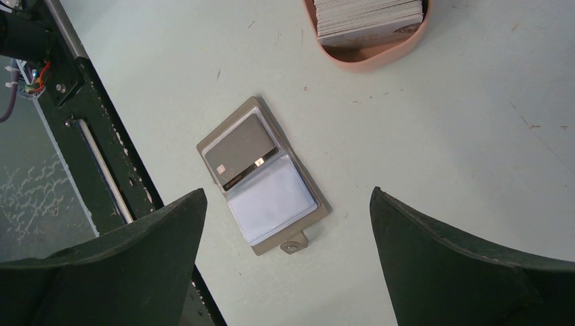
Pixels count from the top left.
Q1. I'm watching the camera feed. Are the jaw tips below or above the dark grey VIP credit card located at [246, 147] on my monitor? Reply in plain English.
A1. In the picture, the jaw tips are below the dark grey VIP credit card located at [246, 147].

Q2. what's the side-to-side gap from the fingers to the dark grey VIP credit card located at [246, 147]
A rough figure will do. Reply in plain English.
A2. I need to move sideways to line up with the dark grey VIP credit card located at [246, 147], and the move is 0.05 m to the left.

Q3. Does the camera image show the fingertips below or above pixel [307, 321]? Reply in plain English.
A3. In the camera image, the fingertips are above pixel [307, 321].

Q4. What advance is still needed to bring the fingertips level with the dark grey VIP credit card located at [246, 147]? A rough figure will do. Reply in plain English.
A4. The dark grey VIP credit card located at [246, 147] lies ahead of the gripper tips, along the gripper axis, by 0.15 m.

